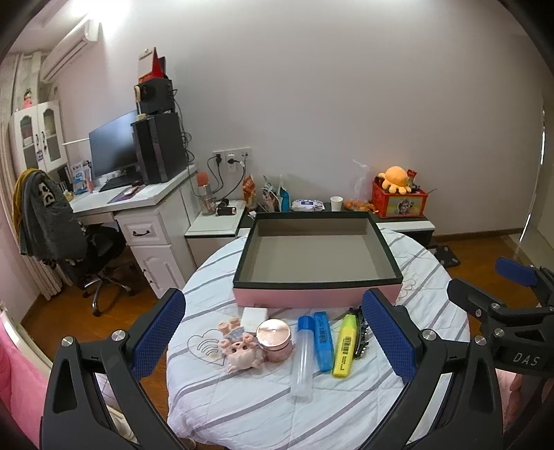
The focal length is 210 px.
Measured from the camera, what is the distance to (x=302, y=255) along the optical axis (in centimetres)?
45.2

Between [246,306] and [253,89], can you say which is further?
[253,89]

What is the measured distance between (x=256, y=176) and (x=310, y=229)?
2.909 feet

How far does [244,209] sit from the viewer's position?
1.298 m

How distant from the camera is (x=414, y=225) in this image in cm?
105.4

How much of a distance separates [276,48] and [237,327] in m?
1.324

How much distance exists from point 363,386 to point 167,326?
26.1cm

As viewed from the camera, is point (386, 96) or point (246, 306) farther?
point (386, 96)

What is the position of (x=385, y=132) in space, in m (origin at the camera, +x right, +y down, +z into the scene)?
(0.703, -0.592, 1.091)

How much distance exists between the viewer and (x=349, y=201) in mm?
1268

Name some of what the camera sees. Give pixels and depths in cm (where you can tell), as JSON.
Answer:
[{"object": "round counter", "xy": [346, 408]}, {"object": "highlighters", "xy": [323, 342], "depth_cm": 26.4}]

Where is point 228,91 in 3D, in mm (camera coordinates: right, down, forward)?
(-254, -799, 1052)

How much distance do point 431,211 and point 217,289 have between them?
1652mm

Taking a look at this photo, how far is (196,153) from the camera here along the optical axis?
1.265 meters

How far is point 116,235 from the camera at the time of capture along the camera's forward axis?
121.8 centimetres

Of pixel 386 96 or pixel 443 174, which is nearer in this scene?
pixel 386 96

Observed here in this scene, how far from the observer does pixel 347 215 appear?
19.47 inches

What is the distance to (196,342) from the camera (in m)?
0.284
